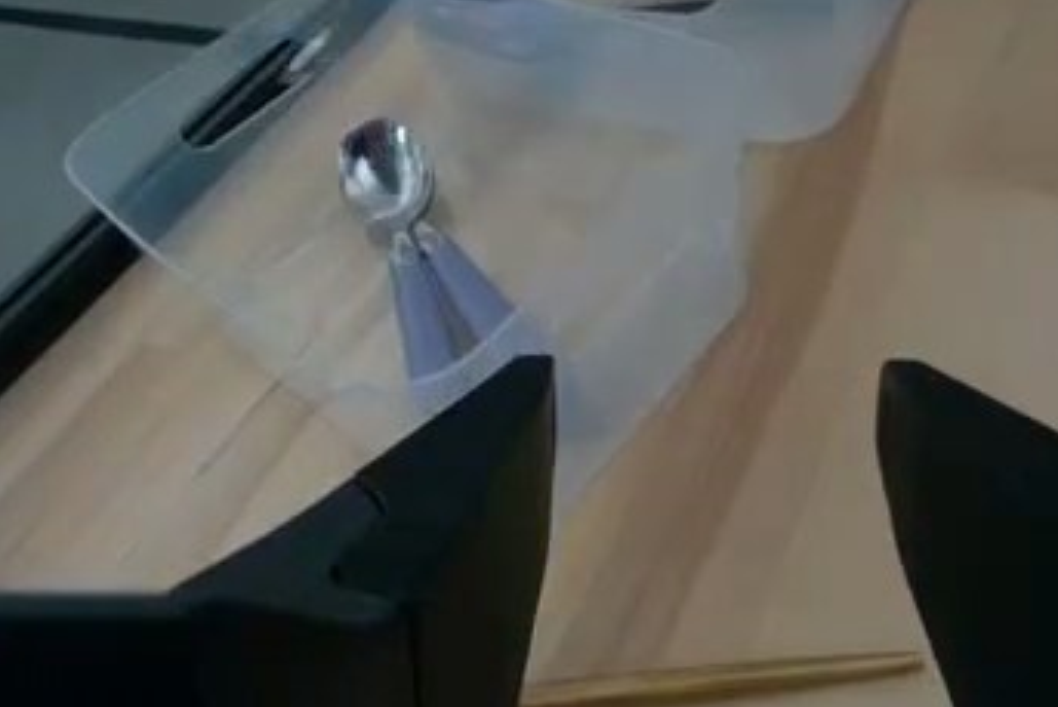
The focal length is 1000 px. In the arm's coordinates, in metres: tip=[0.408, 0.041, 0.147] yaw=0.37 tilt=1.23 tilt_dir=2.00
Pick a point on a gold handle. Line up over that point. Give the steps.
Gold handle: pixel (729, 680)
Where the gripper would land: below the image
Gap right in the image: about -0.016 m
Gap up in the image: about 0.044 m
Image right, in the arm's axes = (cos(yaw), sin(yaw)) = (cos(0.37), sin(0.37)) = (0.932, 0.362)
Image up, in the arm's axes = (-sin(yaw), cos(yaw)) = (-0.362, 0.932)
Move = gap right * image right + gap up * image up = -0.016 * (0.932, 0.362) + 0.044 * (-0.362, 0.932) = (-0.031, 0.035) m
New position = tip + move = (0.408, 0.041) + (-0.031, 0.035) = (0.377, 0.076) m
Distance to move = sqrt((-0.031)^2 + 0.035^2) = 0.047 m
Lined up to begin with (within 0.02 m)? 0.047 >= 0.02, so no
